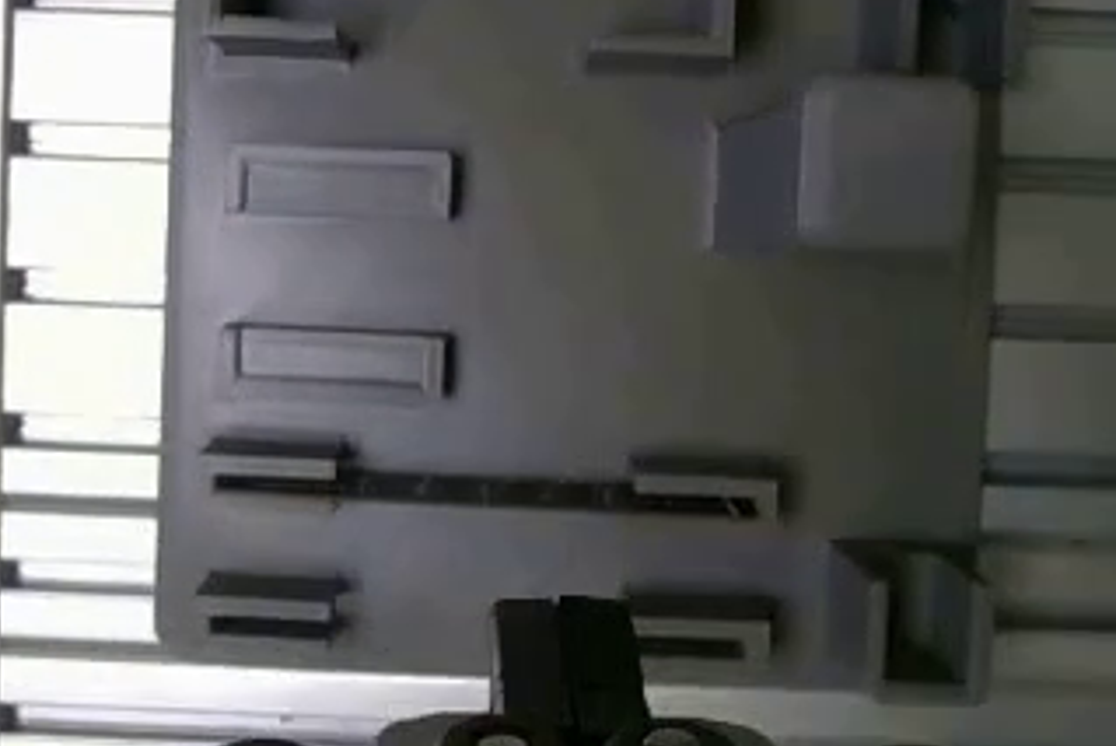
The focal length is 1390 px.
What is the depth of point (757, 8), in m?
0.359
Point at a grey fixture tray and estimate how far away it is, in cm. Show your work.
Location: (582, 197)
Edge pixels: (173, 266), (987, 301)
Size in pixels = sqrt((987 - 173)^2 + (301 - 266)^2) = 815 px
True size: about 21.3 cm
Distance from the camera = focal length * true size / size in pixels = 1390 * 21.3 / 815 = 36.3 cm
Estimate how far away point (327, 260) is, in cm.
36.1
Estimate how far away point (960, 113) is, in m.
0.223
